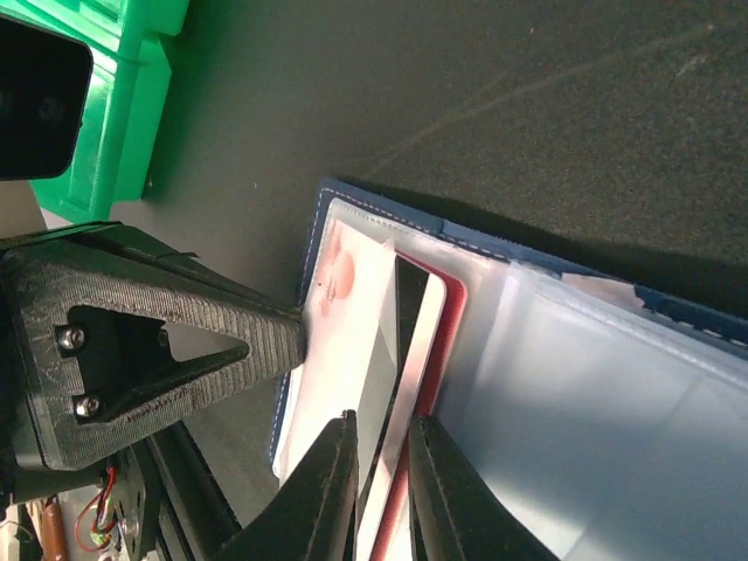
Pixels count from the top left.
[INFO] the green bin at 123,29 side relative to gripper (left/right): left
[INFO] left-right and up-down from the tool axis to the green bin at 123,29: left: 12.3 cm; up: 8.6 cm
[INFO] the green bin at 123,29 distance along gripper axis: 17.1 cm
